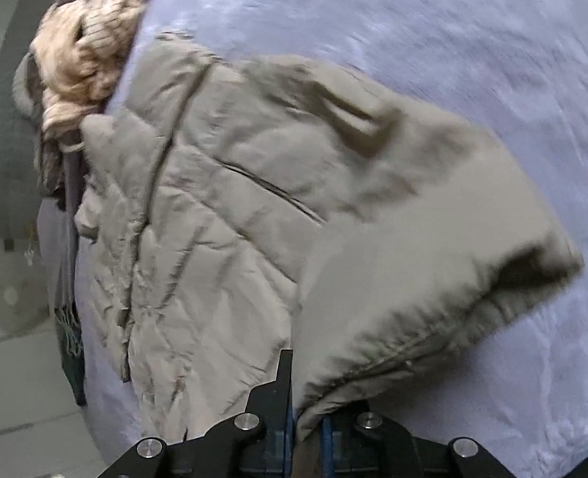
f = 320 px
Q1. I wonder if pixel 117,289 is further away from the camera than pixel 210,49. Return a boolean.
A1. true

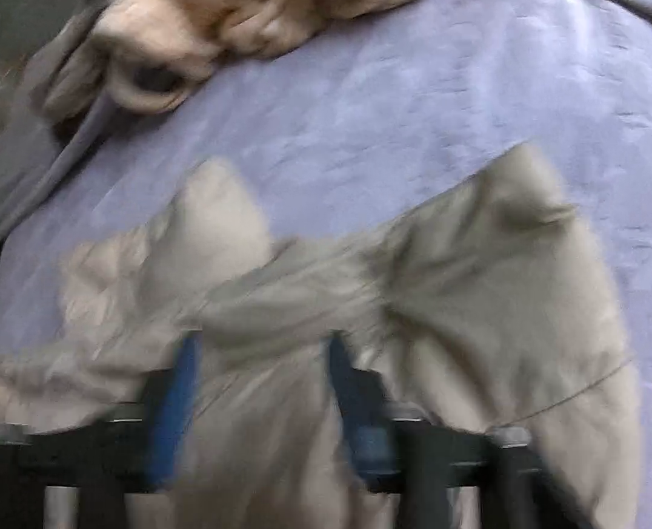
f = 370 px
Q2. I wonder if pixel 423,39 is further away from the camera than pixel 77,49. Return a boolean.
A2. false

